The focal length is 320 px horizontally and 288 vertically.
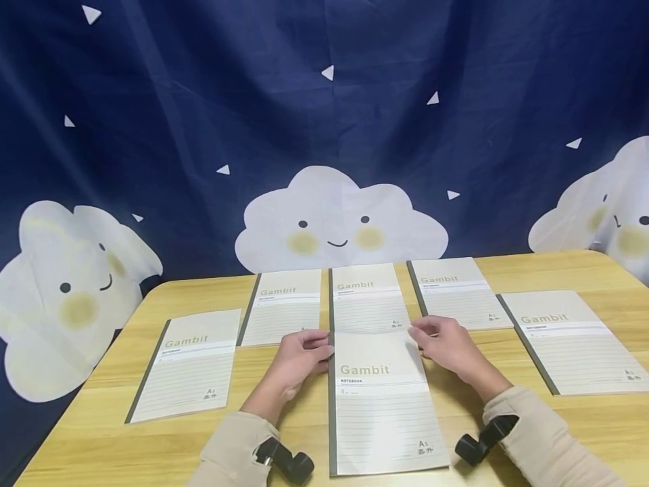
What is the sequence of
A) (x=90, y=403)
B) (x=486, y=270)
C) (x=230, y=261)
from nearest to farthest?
1. (x=90, y=403)
2. (x=486, y=270)
3. (x=230, y=261)

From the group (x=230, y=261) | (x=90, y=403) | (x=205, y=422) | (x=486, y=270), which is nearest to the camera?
(x=205, y=422)

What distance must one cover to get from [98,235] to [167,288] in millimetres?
183

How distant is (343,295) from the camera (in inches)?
24.87

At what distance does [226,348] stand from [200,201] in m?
0.310

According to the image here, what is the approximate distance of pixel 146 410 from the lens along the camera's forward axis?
1.581 ft

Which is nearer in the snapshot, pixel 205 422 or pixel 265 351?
pixel 205 422

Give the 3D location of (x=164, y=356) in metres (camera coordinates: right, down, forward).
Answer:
(-0.271, 0.214, 0.557)

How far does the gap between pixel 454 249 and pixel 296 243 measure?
0.344 metres

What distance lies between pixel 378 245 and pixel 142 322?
50.1 cm

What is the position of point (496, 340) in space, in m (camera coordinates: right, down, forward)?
(0.283, 0.177, 0.505)

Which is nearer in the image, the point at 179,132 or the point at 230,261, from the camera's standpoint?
the point at 179,132

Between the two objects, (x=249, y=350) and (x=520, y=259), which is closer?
(x=249, y=350)

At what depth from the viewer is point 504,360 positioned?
0.470m

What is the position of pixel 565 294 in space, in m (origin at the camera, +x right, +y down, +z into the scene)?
(0.442, 0.104, 0.556)

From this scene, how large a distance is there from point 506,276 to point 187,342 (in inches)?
24.33

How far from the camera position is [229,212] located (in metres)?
0.651

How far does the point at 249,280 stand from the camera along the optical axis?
2.337 feet

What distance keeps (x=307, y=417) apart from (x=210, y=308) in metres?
0.315

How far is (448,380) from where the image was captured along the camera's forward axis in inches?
18.12

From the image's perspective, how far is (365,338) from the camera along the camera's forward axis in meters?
0.532

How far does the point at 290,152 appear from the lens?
0.566m

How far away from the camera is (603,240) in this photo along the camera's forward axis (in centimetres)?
68.1
